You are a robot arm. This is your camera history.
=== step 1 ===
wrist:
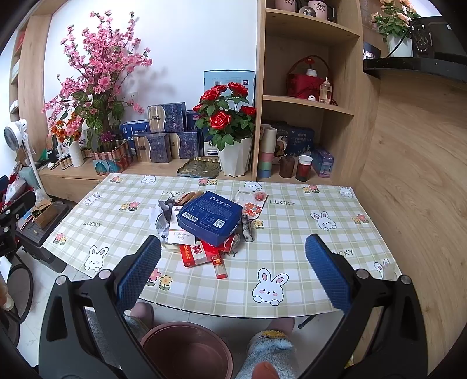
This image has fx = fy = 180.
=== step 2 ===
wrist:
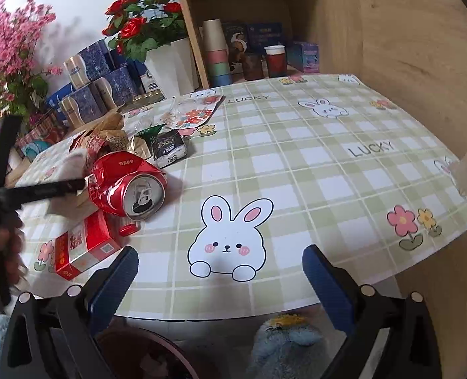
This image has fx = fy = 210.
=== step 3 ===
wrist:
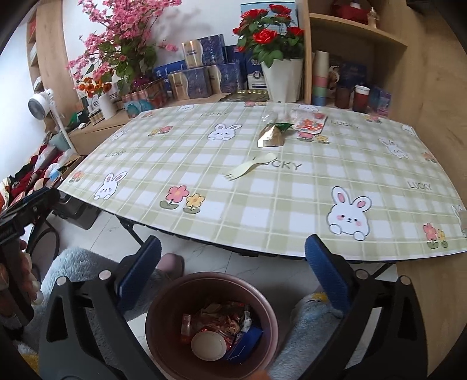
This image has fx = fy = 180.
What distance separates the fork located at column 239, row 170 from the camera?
316 mm
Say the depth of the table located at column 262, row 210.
251 mm
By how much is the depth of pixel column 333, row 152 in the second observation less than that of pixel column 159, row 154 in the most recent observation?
154 mm
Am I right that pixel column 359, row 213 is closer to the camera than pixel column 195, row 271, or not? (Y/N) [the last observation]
Y
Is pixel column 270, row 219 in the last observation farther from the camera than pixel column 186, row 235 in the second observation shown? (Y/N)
Y
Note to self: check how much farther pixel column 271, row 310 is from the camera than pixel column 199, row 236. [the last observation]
37 mm
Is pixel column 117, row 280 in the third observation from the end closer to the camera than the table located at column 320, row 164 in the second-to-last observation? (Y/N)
Y
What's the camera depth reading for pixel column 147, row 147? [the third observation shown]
444 mm
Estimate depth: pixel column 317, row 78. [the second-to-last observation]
487 mm
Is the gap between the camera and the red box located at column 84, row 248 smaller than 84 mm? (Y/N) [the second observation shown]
N
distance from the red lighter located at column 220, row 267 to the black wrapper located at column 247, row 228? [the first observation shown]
128 mm
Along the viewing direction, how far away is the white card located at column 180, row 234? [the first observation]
419 mm
